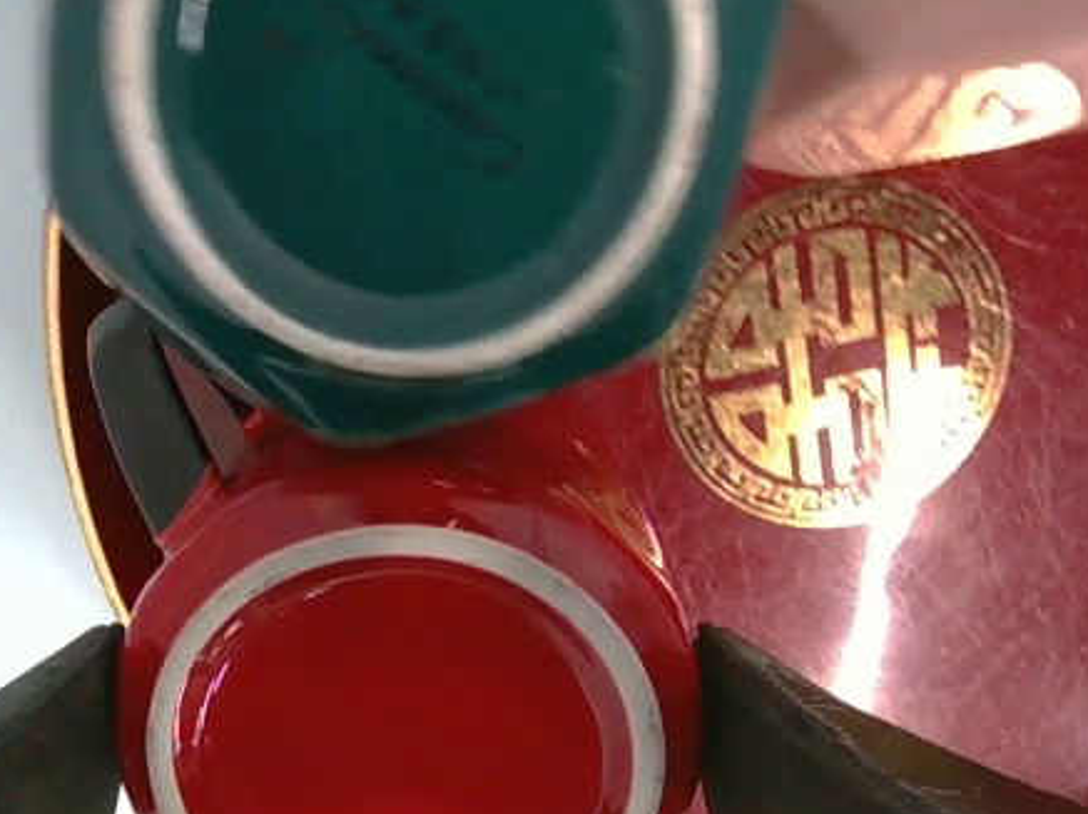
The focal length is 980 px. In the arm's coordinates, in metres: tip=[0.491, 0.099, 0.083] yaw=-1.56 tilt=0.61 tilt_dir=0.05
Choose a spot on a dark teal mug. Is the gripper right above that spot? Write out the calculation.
Dark teal mug: pixel (409, 173)
Where the gripper would land: (419, 651)
Offset right in the image: about 0.003 m
Offset up in the image: about 0.064 m
Image right, in the arm's axes = (cos(yaw), sin(yaw)) = (cos(-1.56), sin(-1.56)) = (0.011, -1.000)
Image up, in the arm's axes = (-sin(yaw), cos(yaw)) = (1.000, 0.011)
Move = offset right * image right + offset up * image up = 0.003 * (0.011, -1.000) + 0.064 * (1.000, 0.011) = (0.064, -0.002) m
New position = tip + move = (0.491, 0.099) + (0.064, -0.002) = (0.555, 0.097) m
Distance to move = sqrt(0.064^2 + (-0.002)^2) = 0.064 m
Lined up (within 0.02 m)? 0.064 >= 0.02, so no
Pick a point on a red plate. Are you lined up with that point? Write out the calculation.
Red plate: pixel (917, 441)
Where the gripper would land: (419, 651)
Offset right in the image: about 0.101 m
Offset up in the image: about 0.021 m
Image right, in the arm's axes = (cos(yaw), sin(yaw)) = (cos(-1.56), sin(-1.56)) = (0.011, -1.000)
Image up, in the arm's axes = (-sin(yaw), cos(yaw)) = (1.000, 0.011)
Move = offset right * image right + offset up * image up = 0.101 * (0.011, -1.000) + 0.021 * (1.000, 0.011) = (0.022, -0.101) m
New position = tip + move = (0.491, 0.099) + (0.022, -0.101) = (0.513, -0.002) m
Distance to move = sqrt(0.022^2 + (-0.101)^2) = 0.103 m
Lined up (within 0.02 m)? 0.103 >= 0.02, so no
